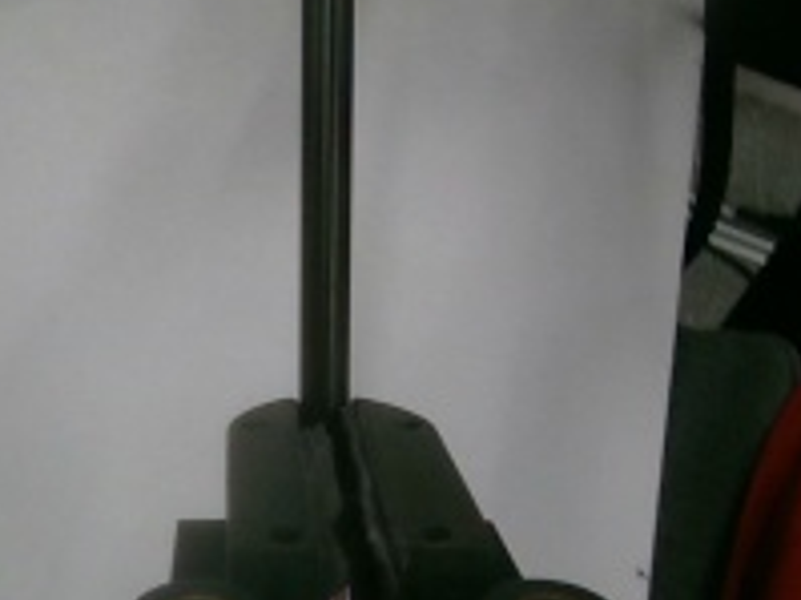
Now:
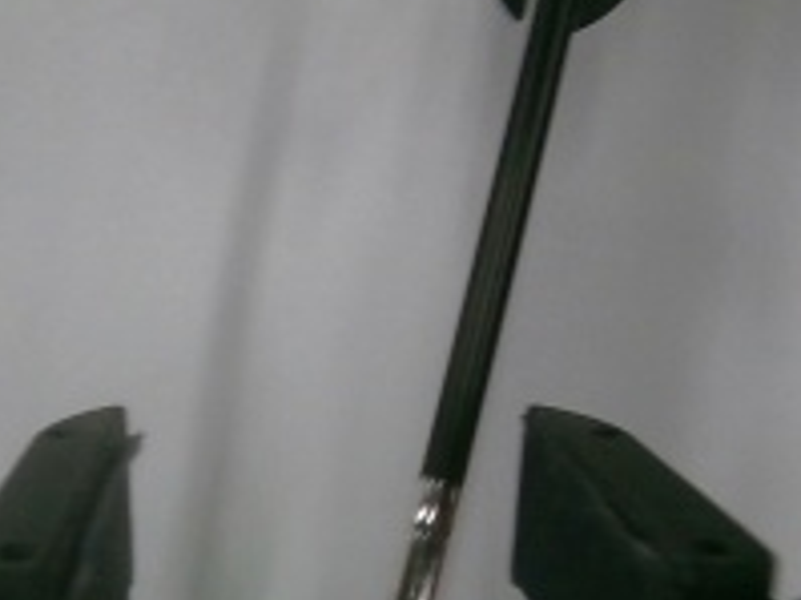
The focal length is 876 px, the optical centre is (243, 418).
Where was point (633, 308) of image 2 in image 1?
hidden
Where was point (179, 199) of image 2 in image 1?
out of view
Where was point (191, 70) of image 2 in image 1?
[25, 264]
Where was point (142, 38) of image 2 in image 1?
out of view
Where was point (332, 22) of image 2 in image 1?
[153, 245]
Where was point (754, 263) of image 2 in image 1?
[496, 476]
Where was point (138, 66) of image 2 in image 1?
out of view
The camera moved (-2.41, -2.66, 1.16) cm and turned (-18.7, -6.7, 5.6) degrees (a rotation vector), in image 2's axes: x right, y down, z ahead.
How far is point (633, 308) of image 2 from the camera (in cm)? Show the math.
Same point in image 1: hidden, so can't triangulate
Depth by eye: about 17.4 cm
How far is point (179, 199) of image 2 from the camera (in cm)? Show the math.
Same point in image 1: out of view, so can't triangulate
Depth by eye: about 17.3 cm
